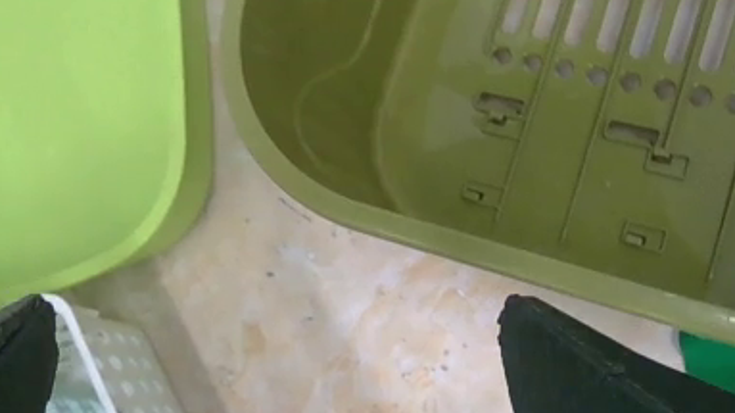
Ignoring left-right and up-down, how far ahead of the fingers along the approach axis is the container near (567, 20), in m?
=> 0.24 meters or so.
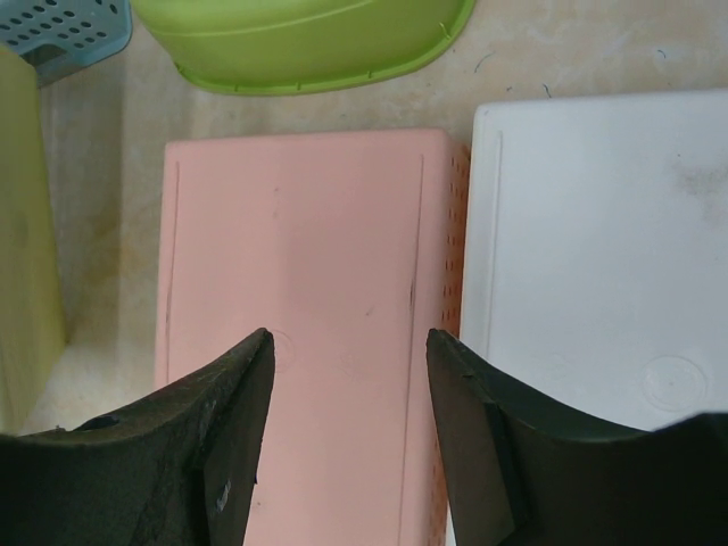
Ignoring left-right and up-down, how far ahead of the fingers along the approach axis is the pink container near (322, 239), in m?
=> 0.10 meters or so.
